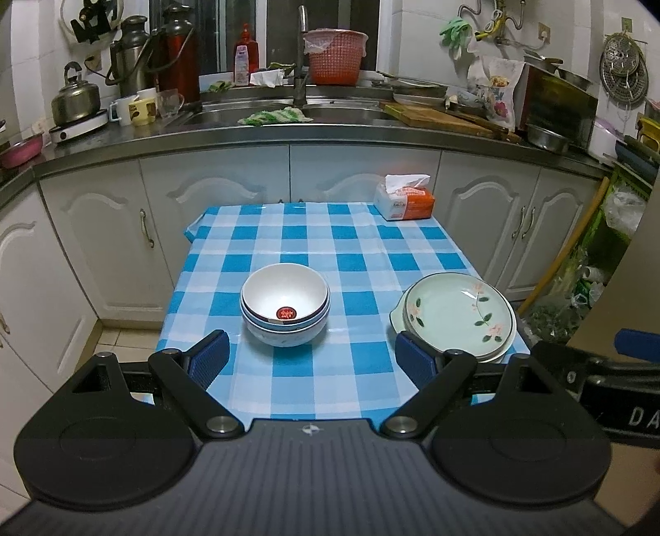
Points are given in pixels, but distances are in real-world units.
spatial distance the point at (439, 311) to the point at (291, 322) = 0.24 meters
the point at (431, 268) depth beyond the point at (357, 404) = 0.23 meters
depth at the point at (291, 322) = 0.37 meters
camera distance the point at (432, 16) minus the point at (439, 311) = 0.43 meters
the point at (477, 342) vs the point at (445, 142) farther = the point at (445, 142)
the point at (432, 16) to the point at (477, 342) dist = 1.23 meters
